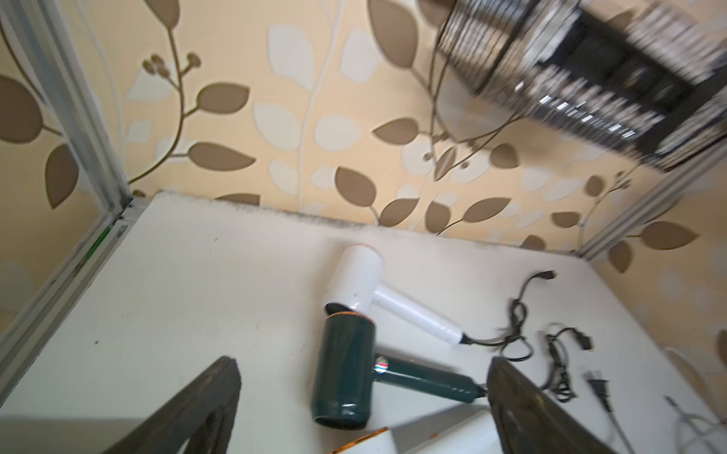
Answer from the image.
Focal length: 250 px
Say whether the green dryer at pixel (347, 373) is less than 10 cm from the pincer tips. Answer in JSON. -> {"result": false}
